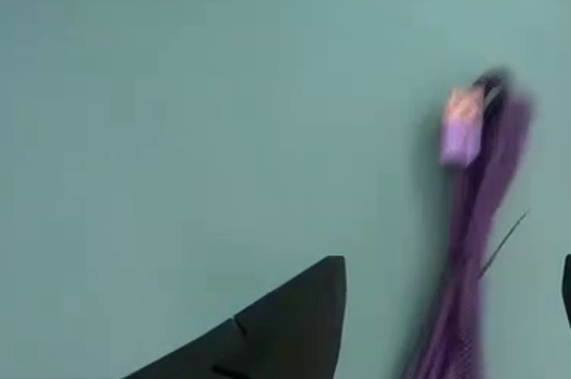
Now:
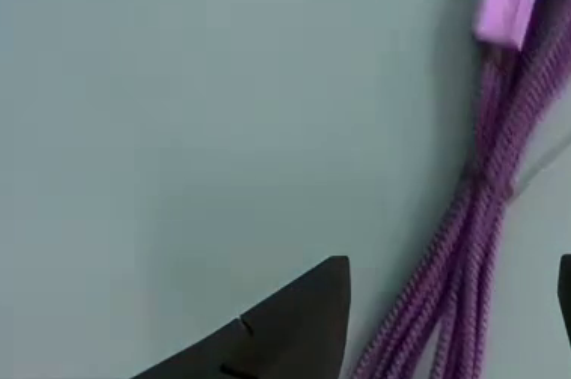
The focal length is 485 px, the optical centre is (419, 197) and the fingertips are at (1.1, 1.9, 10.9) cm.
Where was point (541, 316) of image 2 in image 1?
[527, 369]
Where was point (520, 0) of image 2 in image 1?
[471, 130]
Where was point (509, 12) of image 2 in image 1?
[465, 139]
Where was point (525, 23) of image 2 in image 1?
[477, 144]
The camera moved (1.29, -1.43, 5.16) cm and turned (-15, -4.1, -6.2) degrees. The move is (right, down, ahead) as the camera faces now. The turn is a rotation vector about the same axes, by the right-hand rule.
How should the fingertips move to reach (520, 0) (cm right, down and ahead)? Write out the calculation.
Same point in image 1: (471, 130)
Lens distortion: small
Corrected for the turn = (471, 130) rotated by (15, 4.1, 6.2) degrees = (527, 0)
Shift in x = 527 - 520 = 7 px, too small to triangulate
Depth: about 14.0 cm
Right of the camera = (x - centre x) * depth / focal length = (520 - 419) * 14.0 / 485 = 2.9 cm
Down from the camera = (y - centre y) * depth / focal length = (0 - 197) * 14.0 / 485 = -5.7 cm
Offset = (right, down, depth) - fingertips = (2.9, -5.7, 14.0) - (1.1, 1.9, 10.9) = (1.8, -7.6, 3.1) cm
Between the fingers? no
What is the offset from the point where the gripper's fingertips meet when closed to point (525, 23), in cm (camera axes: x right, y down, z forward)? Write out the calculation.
Same point in image 1: (477, 144)
Lens distortion: small
Corrected for the turn = (477, 144) rotated by (15, 4.1, 6.2) degrees = (531, 17)
Shift in x = 531 - 525 = 6 px, too small to triangulate
Depth: about 14.1 cm
Right of the camera = (x - centre x) * depth / focal length = (525 - 419) * 14.1 / 485 = 3.1 cm
Down from the camera = (y - centre y) * depth / focal length = (23 - 197) * 14.1 / 485 = -5.1 cm
Offset = (right, down, depth) - fingertips = (3.1, -5.1, 14.1) - (1.1, 1.9, 10.9) = (2.0, -7.0, 3.2) cm
Between the fingers? no
